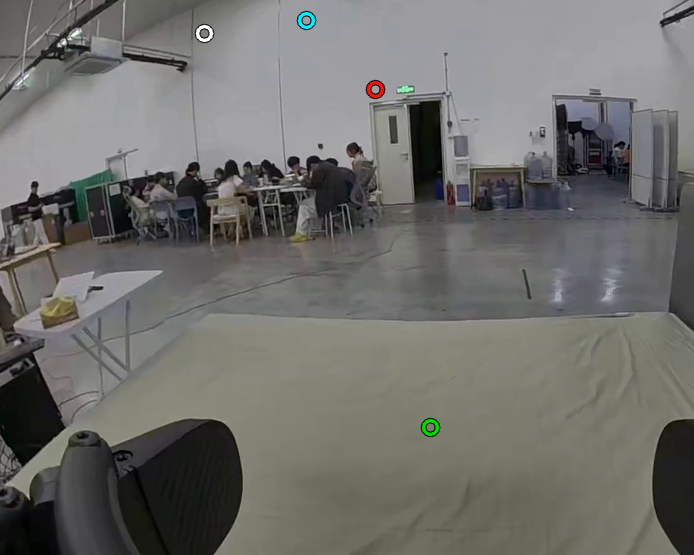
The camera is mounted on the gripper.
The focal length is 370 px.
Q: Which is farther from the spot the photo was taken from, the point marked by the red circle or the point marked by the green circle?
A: point marked by the red circle
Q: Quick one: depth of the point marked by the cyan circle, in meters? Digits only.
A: 6.55
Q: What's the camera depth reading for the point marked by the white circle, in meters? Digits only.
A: 7.32
